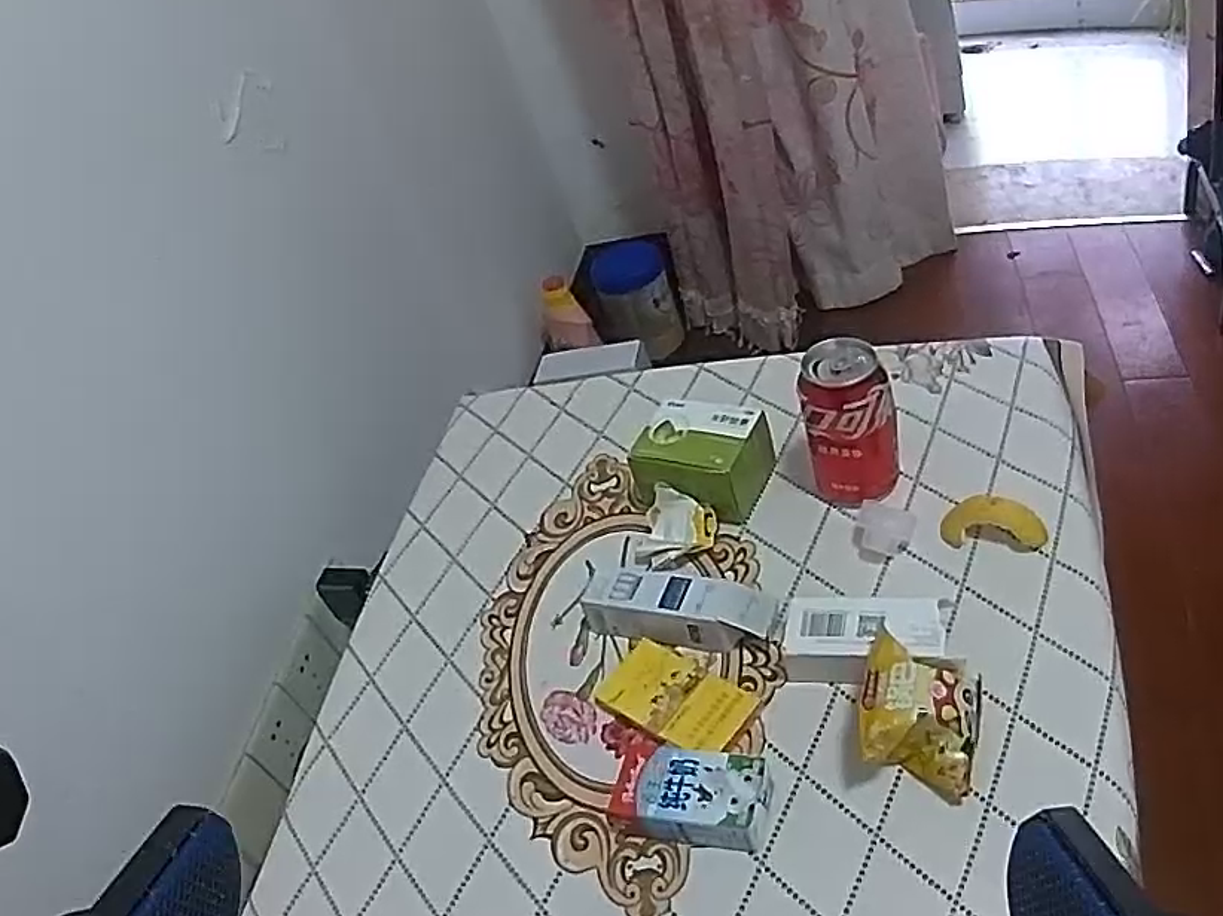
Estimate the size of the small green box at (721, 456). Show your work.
Physical size ≈ 9.9 cm
Opposite edges: (648, 427), (770, 475)
Apparent size = sqrt((770 - 648)^2 + (475 - 427)^2) = 131 px
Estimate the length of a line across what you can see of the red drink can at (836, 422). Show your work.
Physical size ≈ 6.4 cm
Opposite edges: (805, 428), (895, 411)
Apparent size = sqrt((895 - 805)^2 + (428 - 411)^2) = 92 px
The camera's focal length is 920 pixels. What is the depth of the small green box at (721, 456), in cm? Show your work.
Depth = focal length * physical size / apparent size = 920 * 9.9 / 131 = 69.5 cm
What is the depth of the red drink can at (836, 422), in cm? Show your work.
Depth = focal length * physical size / apparent size = 920 * 6.4 / 92 = 64.0 cm
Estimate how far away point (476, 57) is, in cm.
138.5
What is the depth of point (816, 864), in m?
0.494
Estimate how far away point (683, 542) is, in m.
0.679
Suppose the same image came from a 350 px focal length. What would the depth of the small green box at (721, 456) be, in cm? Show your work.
Depth = focal length * physical size / apparent size = 350 * 9.9 / 131 = 26.5 cm
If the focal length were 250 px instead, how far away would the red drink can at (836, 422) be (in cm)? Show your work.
Depth = focal length * physical size / apparent size = 250 * 6.4 / 92 = 17.4 cm
